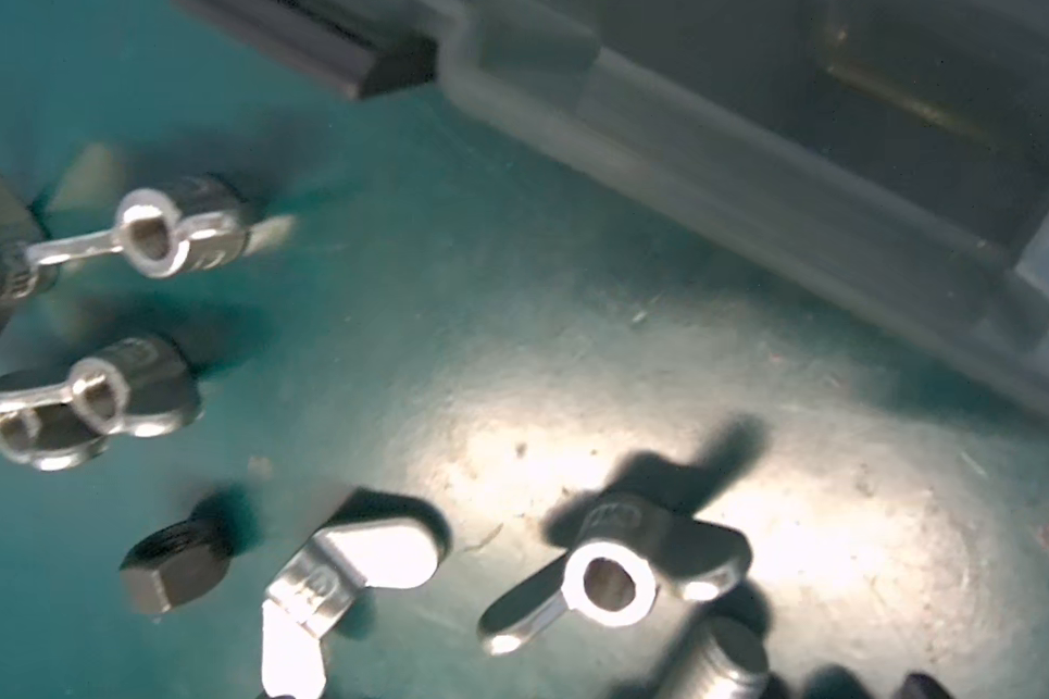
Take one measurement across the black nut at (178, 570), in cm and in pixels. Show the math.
Physical span ≈ 1.9 cm
Opposite edges: (160, 529), (192, 601)
Span in pixels = sqrt((192 - 160)^2 + (601 - 529)^2) = 79 px
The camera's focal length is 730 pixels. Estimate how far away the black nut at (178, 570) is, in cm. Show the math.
Depth = focal length * physical span / span in pixels = 730 * 1.9 / 79 = 17.6 cm
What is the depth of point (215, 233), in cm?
14.9
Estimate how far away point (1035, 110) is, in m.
0.107
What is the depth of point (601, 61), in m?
0.125
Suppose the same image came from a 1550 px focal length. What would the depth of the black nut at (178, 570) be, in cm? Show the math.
Depth = focal length * physical span / span in pixels = 1550 * 1.9 / 79 = 37.3 cm
